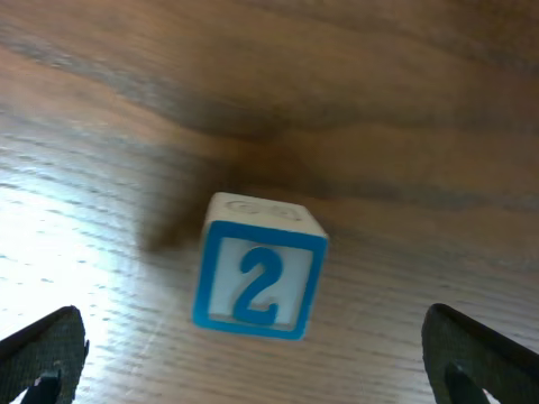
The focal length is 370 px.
Tell me how to nudge the arm so it's aiming right at the block at pixel 265,242.

0.4 cm right, 2.6 cm up

Estimate the distance between the camera and the block at pixel 265,242.

8.7 cm

